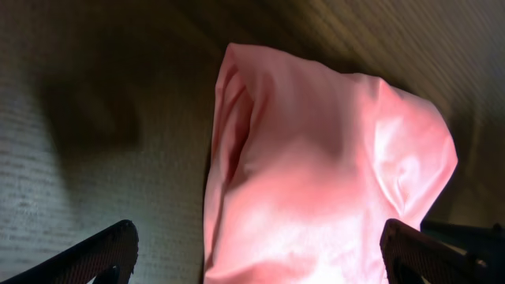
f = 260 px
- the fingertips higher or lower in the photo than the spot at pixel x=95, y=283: higher
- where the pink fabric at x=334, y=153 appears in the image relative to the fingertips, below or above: above
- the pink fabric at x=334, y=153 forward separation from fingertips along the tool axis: 5 cm
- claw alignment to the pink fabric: right 4 cm / up 1 cm
